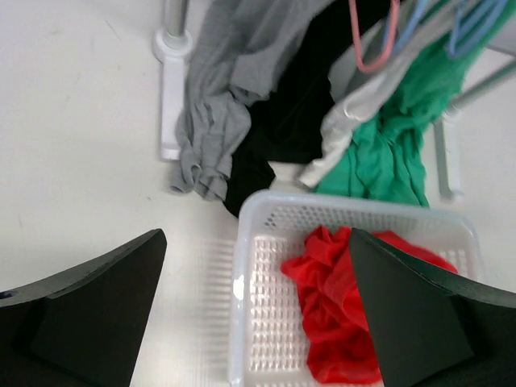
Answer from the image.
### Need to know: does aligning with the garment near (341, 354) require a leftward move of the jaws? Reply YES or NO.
NO.

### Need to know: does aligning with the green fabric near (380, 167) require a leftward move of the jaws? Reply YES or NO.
NO.

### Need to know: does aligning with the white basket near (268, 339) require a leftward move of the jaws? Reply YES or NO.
NO.

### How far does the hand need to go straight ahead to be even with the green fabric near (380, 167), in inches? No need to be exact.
About 11 in.

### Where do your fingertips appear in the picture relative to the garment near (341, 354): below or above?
The fingertips appear above the garment near (341, 354) in the picture.

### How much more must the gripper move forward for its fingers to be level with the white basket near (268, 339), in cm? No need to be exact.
I'd say 4 cm.

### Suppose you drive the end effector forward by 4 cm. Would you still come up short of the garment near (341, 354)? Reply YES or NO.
NO.

